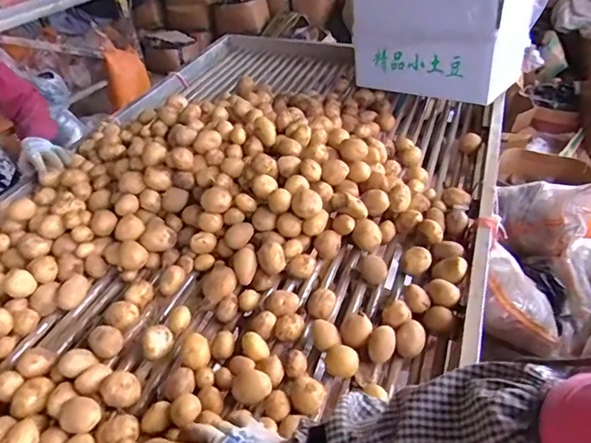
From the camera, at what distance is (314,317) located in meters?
0.775

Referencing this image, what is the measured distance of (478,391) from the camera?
36.5 cm

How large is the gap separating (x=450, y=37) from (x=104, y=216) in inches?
33.35

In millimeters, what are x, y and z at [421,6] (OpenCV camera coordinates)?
(287, -490, 1003)

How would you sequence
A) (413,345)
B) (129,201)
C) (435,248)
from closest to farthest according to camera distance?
1. (413,345)
2. (435,248)
3. (129,201)

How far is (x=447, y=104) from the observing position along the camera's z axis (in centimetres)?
117.2

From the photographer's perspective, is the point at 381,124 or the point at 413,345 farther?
the point at 381,124

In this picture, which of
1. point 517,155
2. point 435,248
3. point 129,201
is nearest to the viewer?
point 435,248

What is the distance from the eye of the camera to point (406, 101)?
3.944 feet

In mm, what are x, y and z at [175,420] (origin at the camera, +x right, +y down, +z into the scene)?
(-165, 274, 644)

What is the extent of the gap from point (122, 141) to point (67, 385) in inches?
23.43

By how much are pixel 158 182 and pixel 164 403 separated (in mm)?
441

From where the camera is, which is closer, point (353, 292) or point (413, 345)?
point (413, 345)

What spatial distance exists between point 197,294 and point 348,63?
2.928ft

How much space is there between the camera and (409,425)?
15.00 inches

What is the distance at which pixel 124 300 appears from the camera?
0.795 meters

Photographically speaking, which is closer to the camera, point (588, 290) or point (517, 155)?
point (588, 290)

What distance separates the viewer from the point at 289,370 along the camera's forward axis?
693mm

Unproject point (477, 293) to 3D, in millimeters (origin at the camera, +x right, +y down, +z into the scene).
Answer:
(296, 117, 734)

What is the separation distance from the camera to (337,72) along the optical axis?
142.8 centimetres

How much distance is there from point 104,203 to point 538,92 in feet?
6.799

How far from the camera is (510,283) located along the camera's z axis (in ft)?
4.876

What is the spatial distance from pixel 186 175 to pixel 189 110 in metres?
0.221
